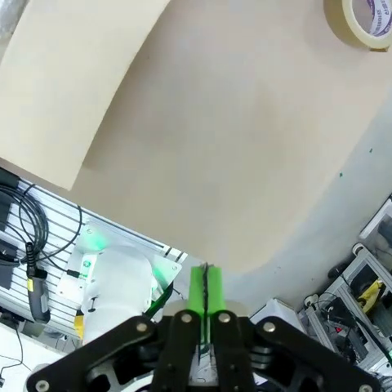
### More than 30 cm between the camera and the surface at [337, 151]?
Yes

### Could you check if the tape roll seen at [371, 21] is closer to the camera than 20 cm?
No

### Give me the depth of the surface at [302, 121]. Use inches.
15.7 in.

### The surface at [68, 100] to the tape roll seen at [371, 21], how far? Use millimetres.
Straight line: 418 mm.

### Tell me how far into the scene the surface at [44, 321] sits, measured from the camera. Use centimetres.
Maybe 66.2 cm.

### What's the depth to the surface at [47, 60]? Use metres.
Depth: 0.231 m.

